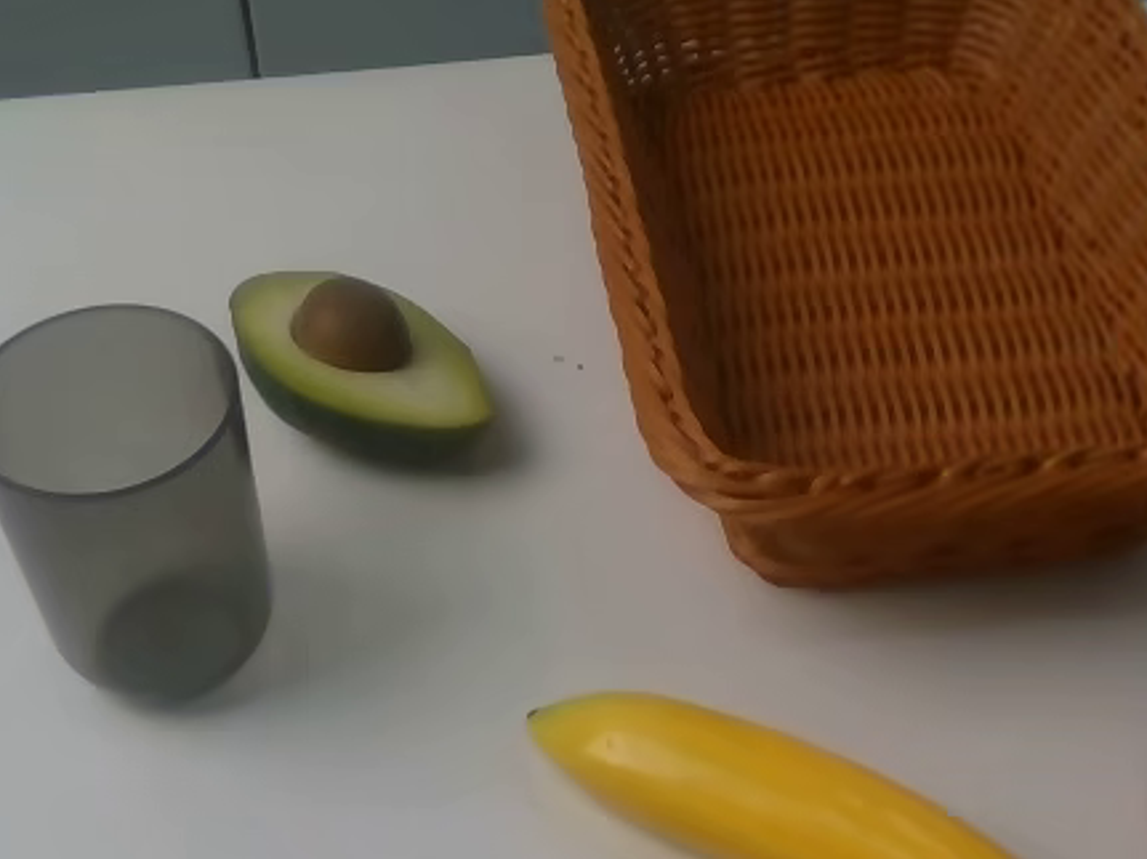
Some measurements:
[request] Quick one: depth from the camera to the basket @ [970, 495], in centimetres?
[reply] 41
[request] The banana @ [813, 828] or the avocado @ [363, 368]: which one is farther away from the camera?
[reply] avocado
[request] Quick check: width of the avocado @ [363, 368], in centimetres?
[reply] 5
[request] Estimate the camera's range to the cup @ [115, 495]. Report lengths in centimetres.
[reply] 38
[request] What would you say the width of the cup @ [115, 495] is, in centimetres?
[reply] 6
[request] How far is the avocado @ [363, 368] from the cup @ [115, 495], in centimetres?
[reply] 13
